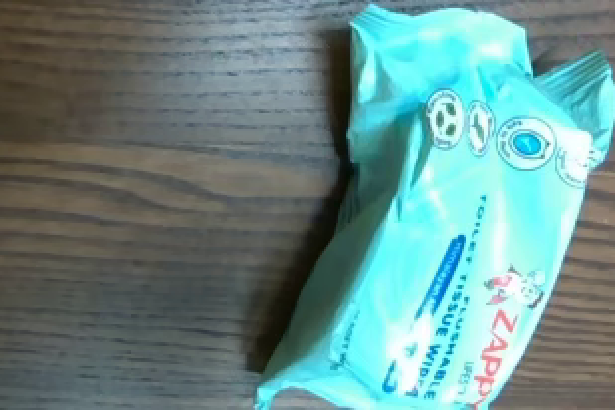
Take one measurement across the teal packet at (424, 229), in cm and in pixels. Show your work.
Actual size ≈ 6.0 cm
Edges: (341, 208), (559, 264)
Size in the image = √((559 - 341)² + (264 - 208)²) = 225 px
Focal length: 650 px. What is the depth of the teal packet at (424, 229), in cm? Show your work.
Depth = focal length · actual size / size in the image = 650 · 6.0 / 225 = 17.3 cm
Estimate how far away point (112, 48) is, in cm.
17.7
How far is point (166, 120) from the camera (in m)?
0.184
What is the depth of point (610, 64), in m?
0.190
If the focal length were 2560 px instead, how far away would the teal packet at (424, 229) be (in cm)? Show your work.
Depth = focal length · actual size / size in the image = 2560 · 6.0 / 225 = 68.3 cm
